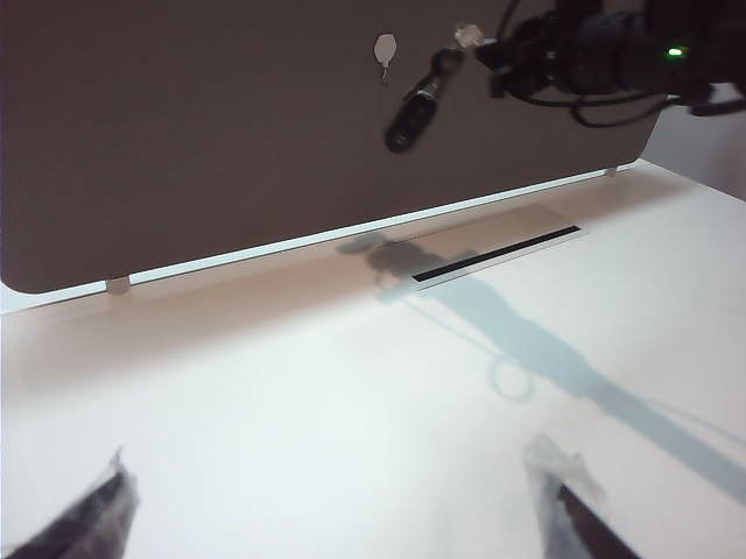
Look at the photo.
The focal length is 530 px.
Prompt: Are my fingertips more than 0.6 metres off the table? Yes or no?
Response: No.

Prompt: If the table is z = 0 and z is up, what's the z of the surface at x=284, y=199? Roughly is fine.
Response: 0.08 metres.

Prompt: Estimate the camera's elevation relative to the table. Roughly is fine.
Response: 0.36 metres.

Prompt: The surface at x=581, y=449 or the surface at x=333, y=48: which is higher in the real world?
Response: The surface at x=333, y=48.

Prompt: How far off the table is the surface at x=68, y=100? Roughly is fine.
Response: 0.21 metres.

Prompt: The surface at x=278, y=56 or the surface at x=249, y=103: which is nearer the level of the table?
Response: The surface at x=249, y=103.

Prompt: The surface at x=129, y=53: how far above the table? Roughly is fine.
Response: 0.25 metres.

